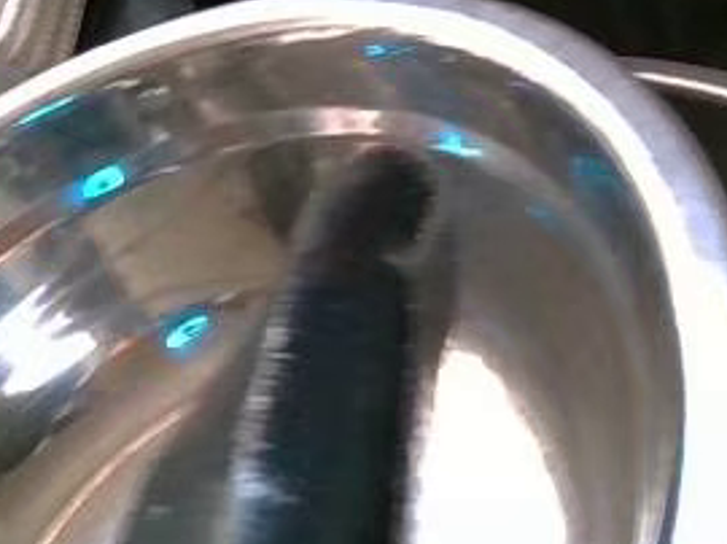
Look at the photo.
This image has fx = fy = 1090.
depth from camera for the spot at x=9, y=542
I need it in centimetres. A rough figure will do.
16 centimeters
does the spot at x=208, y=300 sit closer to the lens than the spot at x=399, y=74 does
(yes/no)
no
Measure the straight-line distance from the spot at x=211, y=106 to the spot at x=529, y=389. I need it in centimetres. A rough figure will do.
6 centimeters
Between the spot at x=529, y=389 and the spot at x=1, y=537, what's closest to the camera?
the spot at x=529, y=389
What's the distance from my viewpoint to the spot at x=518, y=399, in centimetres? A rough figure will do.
13 centimeters
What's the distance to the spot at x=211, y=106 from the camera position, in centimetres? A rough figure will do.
16 centimeters
